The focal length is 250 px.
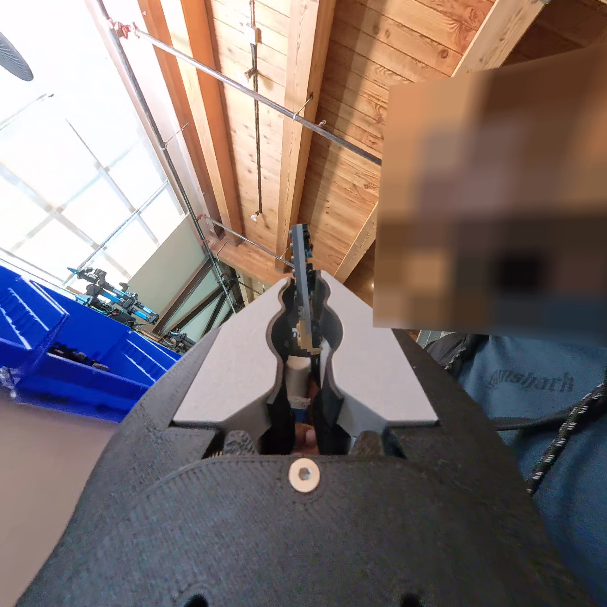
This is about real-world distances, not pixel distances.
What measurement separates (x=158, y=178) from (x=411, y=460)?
4.62m

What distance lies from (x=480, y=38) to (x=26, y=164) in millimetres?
3653

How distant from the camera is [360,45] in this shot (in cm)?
201.8

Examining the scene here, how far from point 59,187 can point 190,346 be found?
100.08 inches

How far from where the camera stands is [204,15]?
2.33 m

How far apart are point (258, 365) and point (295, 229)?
3.29 inches

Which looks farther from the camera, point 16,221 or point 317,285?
point 16,221

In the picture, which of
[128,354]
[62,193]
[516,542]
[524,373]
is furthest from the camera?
[62,193]

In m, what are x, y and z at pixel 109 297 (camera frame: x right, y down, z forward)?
(-1.607, -0.048, 2.106)

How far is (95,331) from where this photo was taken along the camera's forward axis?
0.59 m

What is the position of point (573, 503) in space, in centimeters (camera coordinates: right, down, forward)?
(16.7, 12.4, 15.8)

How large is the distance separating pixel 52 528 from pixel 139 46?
3839 mm

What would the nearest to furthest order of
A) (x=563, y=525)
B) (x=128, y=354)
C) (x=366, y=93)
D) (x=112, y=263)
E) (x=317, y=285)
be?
1. (x=317, y=285)
2. (x=563, y=525)
3. (x=128, y=354)
4. (x=366, y=93)
5. (x=112, y=263)

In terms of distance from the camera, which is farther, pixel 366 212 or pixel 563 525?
pixel 366 212

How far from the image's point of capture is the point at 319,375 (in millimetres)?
232

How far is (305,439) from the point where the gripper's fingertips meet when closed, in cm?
14.7

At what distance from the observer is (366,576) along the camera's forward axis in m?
0.04

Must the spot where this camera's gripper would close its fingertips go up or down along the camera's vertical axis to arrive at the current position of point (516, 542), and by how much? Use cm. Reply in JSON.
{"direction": "down", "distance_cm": 5.8}

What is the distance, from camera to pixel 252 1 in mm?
2054

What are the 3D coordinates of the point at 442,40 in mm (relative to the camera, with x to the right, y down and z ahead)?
(973, -1837, 1779)

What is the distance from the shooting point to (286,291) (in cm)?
12.0

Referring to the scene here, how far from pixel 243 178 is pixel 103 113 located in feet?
5.96

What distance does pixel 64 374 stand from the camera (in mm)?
339

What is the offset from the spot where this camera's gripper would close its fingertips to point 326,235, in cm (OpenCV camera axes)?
(38.2, -112.5, 409.3)

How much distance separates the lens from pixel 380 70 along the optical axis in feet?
6.81

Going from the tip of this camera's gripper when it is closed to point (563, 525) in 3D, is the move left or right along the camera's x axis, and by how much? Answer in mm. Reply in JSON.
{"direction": "right", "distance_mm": 160}

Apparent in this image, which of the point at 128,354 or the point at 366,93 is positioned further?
the point at 366,93
